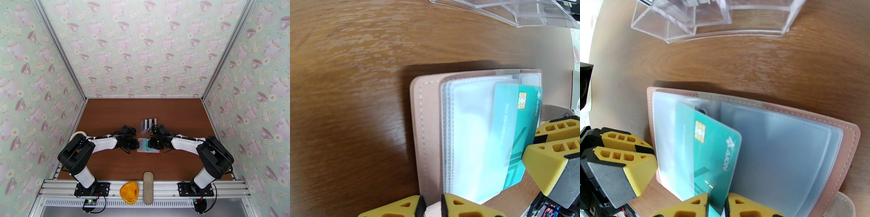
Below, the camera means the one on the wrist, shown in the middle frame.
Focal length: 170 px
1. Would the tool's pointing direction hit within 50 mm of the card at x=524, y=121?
no
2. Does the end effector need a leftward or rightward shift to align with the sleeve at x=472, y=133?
Right, I think.
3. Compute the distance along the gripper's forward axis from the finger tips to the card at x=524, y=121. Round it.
About 0.03 m along the axis.
